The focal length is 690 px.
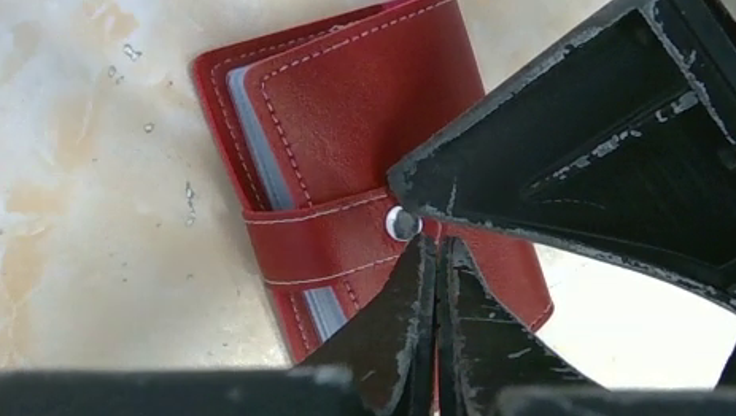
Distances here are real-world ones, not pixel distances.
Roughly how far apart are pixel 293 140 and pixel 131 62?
0.149 ft

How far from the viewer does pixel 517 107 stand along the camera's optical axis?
0.151 m

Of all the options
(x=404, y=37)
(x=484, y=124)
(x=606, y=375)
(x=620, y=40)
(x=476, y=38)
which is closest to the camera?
(x=620, y=40)

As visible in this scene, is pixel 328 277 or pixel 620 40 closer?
pixel 620 40

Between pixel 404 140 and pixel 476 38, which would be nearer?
pixel 404 140

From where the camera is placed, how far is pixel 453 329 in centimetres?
9.4

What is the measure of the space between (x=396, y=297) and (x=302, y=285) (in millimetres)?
74

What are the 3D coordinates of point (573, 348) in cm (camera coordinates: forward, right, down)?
(25.1, 7.6, 5.2)

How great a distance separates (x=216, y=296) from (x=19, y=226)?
0.164ft

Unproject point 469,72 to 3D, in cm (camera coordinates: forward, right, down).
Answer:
(19.3, 2.9, -3.9)

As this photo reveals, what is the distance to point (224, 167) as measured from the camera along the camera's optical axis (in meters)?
0.186

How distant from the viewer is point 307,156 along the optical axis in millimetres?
170

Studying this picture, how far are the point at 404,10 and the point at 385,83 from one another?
0.067 feet

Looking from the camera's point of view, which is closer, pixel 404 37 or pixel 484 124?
pixel 484 124

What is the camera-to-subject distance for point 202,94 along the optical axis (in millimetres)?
179

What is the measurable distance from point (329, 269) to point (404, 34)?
64 millimetres

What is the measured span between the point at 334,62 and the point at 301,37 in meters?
0.023

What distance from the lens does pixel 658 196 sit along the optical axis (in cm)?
14.3

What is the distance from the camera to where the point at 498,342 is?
0.291 feet

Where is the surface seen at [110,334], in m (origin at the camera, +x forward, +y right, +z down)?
(0.180, -0.063, 0.031)

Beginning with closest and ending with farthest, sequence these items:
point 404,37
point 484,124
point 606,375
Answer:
point 484,124, point 404,37, point 606,375

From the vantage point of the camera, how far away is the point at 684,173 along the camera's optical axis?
138mm

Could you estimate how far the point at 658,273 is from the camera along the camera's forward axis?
5.54 inches
